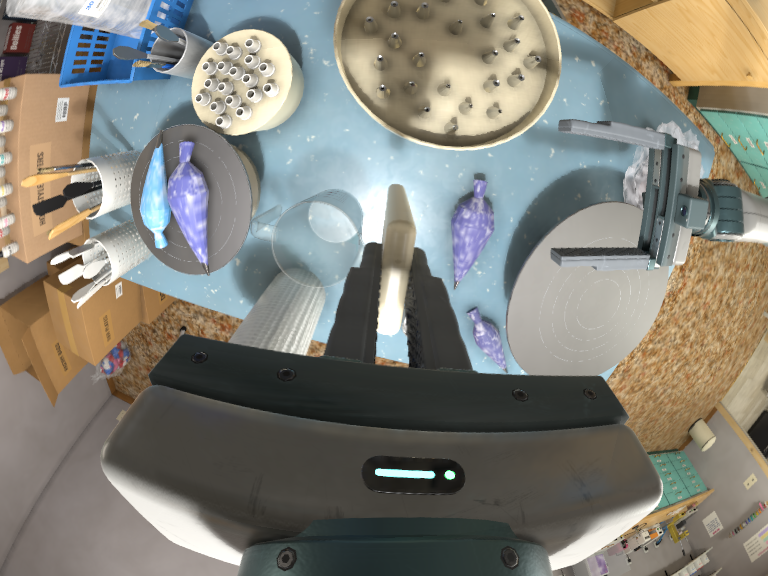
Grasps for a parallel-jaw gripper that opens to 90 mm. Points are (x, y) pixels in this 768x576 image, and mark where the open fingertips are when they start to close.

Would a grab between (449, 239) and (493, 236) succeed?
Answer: Yes

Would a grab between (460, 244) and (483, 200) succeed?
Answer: No

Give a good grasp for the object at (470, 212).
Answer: [[447, 231], [496, 227]]

